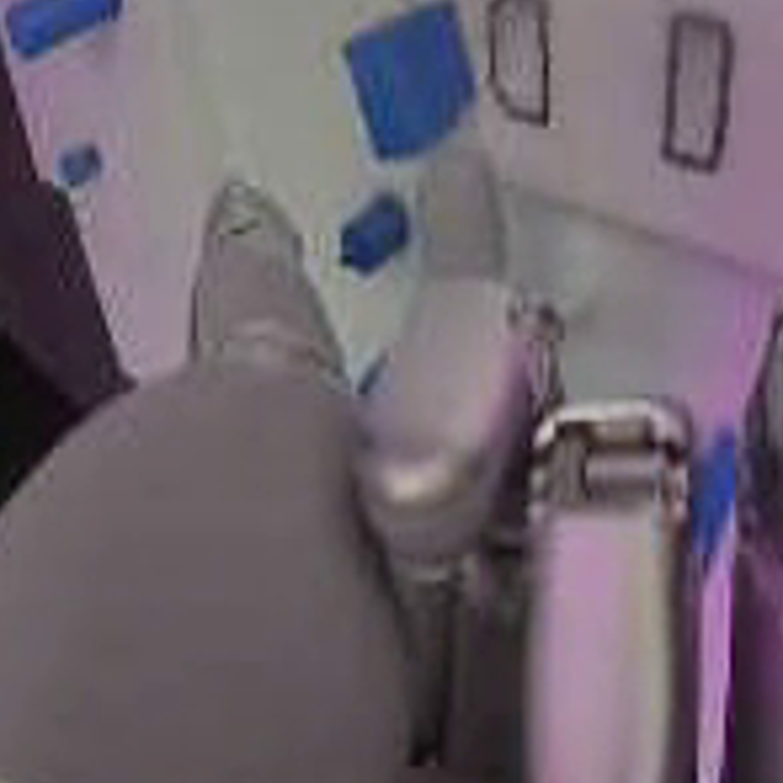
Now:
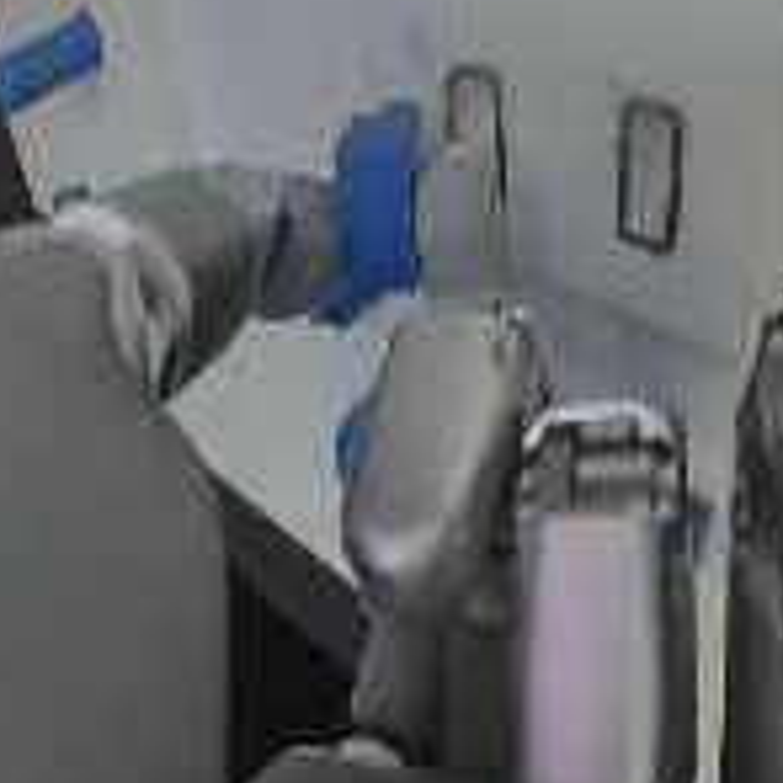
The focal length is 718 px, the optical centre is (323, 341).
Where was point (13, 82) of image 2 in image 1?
[19, 35]
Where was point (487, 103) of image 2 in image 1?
[530, 27]
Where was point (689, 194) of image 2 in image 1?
[737, 109]
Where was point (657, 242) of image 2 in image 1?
[703, 159]
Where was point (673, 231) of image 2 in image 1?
[719, 148]
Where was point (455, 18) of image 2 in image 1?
out of view
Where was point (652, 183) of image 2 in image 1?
[699, 99]
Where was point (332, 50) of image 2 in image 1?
out of view
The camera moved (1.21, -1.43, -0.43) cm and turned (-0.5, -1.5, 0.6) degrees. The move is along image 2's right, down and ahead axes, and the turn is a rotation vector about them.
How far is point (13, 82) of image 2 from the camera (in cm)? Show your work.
Match in image 1: (19, 35)
Lens distortion: too large to triangulate
Estimated depth ≈ 21.0 cm
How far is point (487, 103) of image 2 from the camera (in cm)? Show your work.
Match in image 1: (530, 27)
Lens distortion: too large to triangulate
Estimated depth ≈ 13.7 cm
